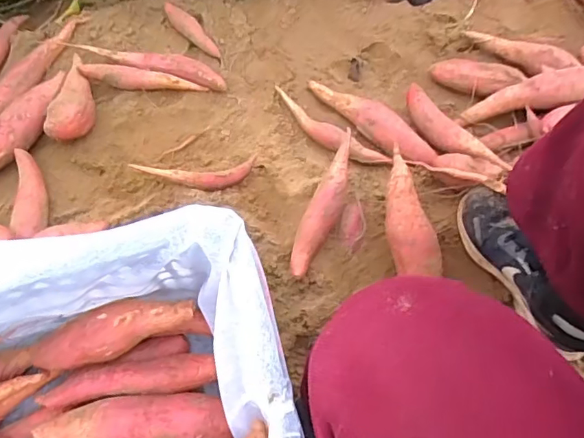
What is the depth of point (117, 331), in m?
0.566
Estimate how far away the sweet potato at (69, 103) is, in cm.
78.9
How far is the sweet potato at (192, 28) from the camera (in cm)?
84.4
